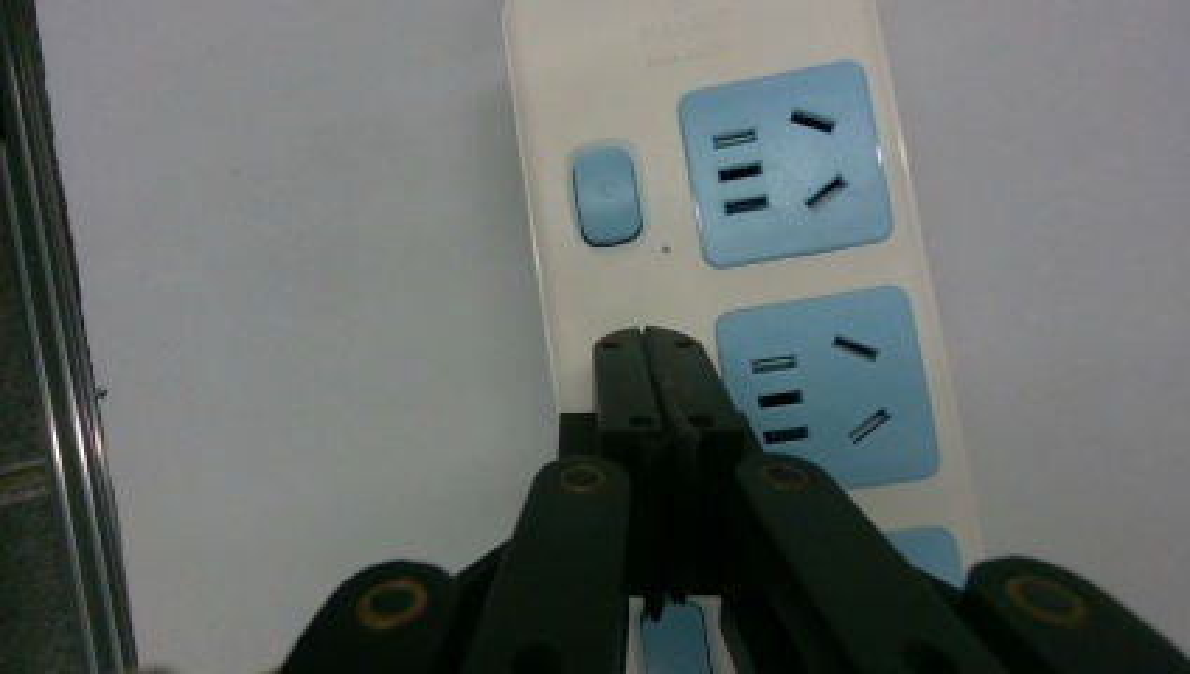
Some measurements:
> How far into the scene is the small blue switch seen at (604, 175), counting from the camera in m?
around 0.114 m
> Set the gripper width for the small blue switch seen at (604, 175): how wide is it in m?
around 0.012 m
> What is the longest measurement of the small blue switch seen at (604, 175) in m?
around 0.019 m
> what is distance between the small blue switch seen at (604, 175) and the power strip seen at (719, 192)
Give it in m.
around 0.022 m
